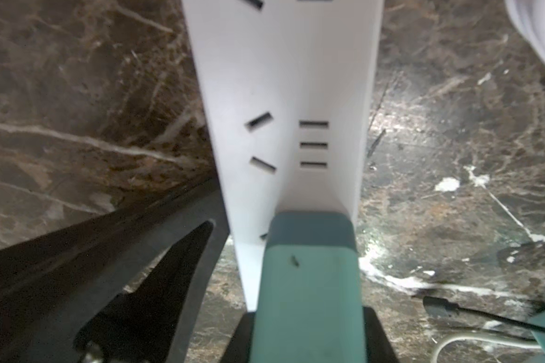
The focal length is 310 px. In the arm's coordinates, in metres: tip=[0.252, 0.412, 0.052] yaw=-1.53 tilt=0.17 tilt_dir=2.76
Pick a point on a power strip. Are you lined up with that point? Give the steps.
Power strip: pixel (278, 39)
Spot straight below the gripper: (318, 196)
Gap right in the picture ≈ -0.010 m
Gap up in the picture ≈ 0.074 m
Picture right, in the arm's axes = (cos(yaw), sin(yaw)) = (cos(-1.53), sin(-1.53)) = (0.041, -0.999)
Picture up, in the arm's axes = (-sin(yaw), cos(yaw)) = (0.999, 0.041)
Move = gap right × picture right + gap up × picture up = -0.010 × (0.041, -0.999) + 0.074 × (0.999, 0.041) = (0.074, 0.013) m
Goal = tip + move = (0.252, 0.412) + (0.074, 0.013) = (0.326, 0.425) m
Length of the move = √(0.074² + 0.013²) = 0.075 m
Lined up (within 0.02 m)? 0.075 ≥ 0.02, so no
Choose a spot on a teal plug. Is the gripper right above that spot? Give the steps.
Teal plug: pixel (306, 281)
Spot straight below the gripper: (318, 196)
Gap right in the picture ≈ -0.001 m
Gap up in the picture ≈ 0.025 m, after correcting for the viewing angle (in raw pixels, the point is below the landing spot)
Picture right, in the arm's axes = (cos(yaw), sin(yaw)) = (cos(-1.53), sin(-1.53)) = (0.041, -0.999)
Picture up, in the arm's axes = (-sin(yaw), cos(yaw)) = (0.999, 0.041)
Move = gap right × picture right + gap up × picture up = -0.001 × (0.041, -0.999) + 0.025 × (0.999, 0.041) = (0.025, 0.002) m
Goal = tip + move = (0.252, 0.412) + (0.025, 0.002) = (0.277, 0.414) m
Length of the move = √(0.025² + 0.002²) = 0.025 m
Lined up (within 0.02 m)? 0.025 ≥ 0.02, so no
